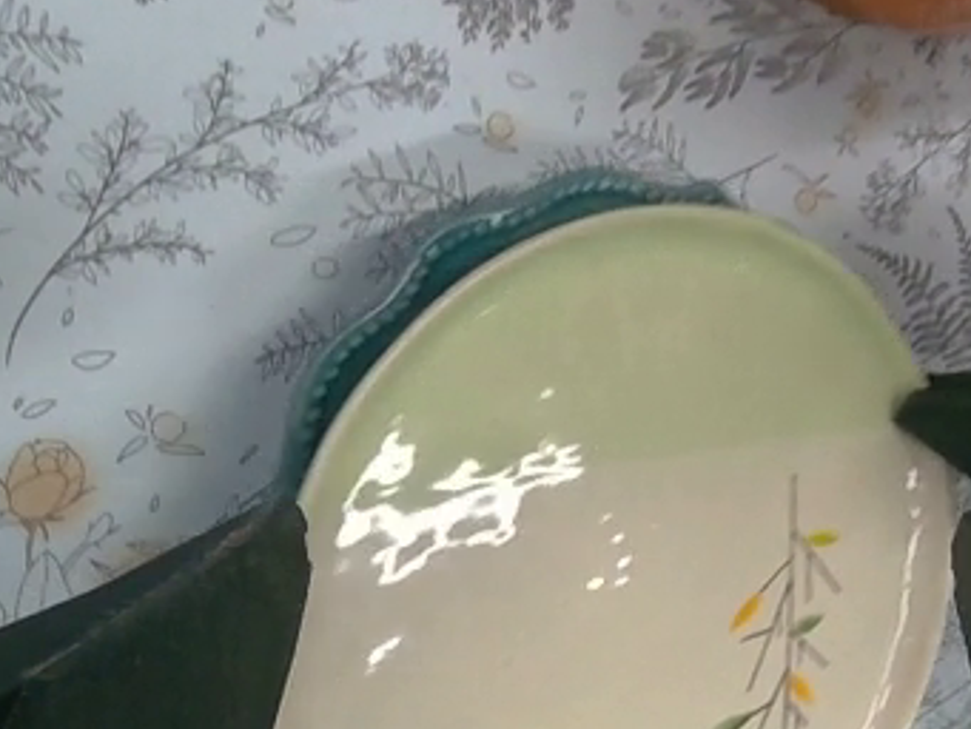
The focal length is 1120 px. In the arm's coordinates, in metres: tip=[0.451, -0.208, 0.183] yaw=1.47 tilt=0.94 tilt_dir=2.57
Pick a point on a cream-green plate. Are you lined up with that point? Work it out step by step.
Cream-green plate: pixel (605, 673)
Spot straight below the gripper: (370, 449)
Gap right in the picture ~ 0.065 m
Gap up in the picture ~ -0.064 m
Picture right, in the arm's axes = (cos(yaw), sin(yaw)) = (cos(1.47), sin(1.47)) = (0.101, 0.995)
Picture up, in the arm's axes = (-sin(yaw), cos(yaw)) = (-0.995, 0.101)
Move = gap right * picture right + gap up * picture up = 0.065 * (0.101, 0.995) + (-0.064) * (-0.995, 0.101) = (0.070, 0.058) m
Target = tip + move = (0.451, -0.208) + (0.070, 0.058) = (0.521, -0.150) m
Length of the move = sqrt(0.070**2 + 0.058**2) = 0.091 m
Lined up (within 0.02 m)? 0.091 >= 0.02, so no
